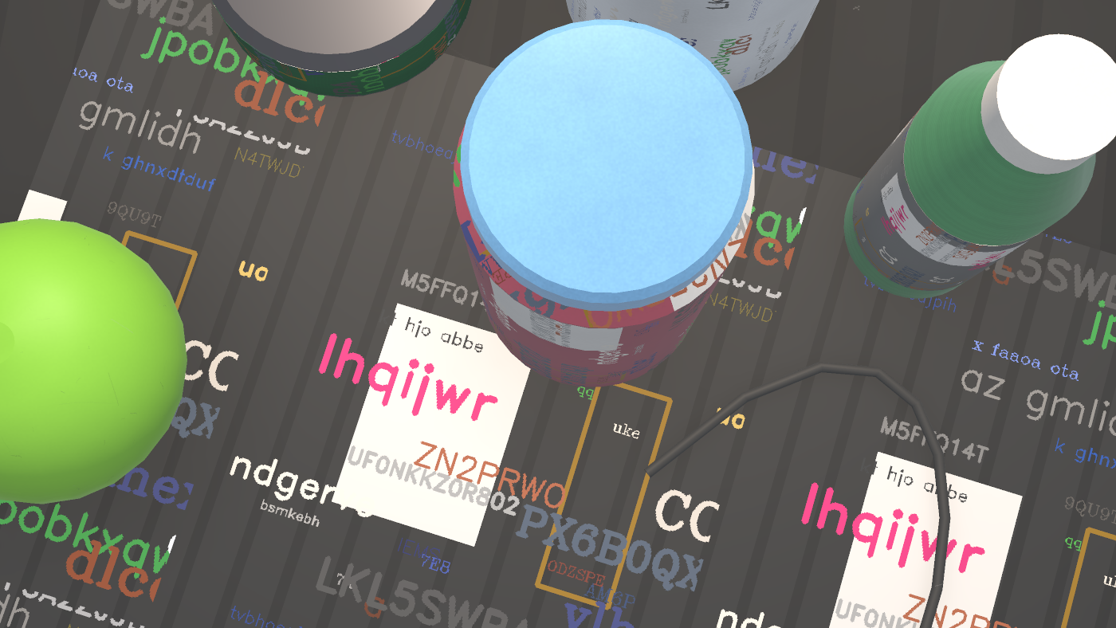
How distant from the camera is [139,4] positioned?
1.628 ft

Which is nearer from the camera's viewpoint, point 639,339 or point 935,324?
point 639,339

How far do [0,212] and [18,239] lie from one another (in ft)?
0.249

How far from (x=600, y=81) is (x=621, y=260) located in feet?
0.133

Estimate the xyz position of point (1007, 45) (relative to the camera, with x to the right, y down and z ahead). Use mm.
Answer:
(148, -89, 494)

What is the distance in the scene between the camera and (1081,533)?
46.9 centimetres

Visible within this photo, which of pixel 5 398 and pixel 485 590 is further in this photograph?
pixel 485 590

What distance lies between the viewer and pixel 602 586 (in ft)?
1.532

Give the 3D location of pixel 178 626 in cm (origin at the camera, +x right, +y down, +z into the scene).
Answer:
(-11.8, 9.7, 46.5)

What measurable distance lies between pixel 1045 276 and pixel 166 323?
0.275m

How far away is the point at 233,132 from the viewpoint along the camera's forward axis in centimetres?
48.9

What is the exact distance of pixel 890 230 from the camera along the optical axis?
43.2 cm

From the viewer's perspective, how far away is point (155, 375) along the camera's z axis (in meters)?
0.423

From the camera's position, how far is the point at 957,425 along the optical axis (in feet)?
1.557

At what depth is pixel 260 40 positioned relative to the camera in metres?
0.459

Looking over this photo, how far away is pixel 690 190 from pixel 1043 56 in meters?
0.090

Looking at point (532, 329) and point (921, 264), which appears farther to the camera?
point (921, 264)
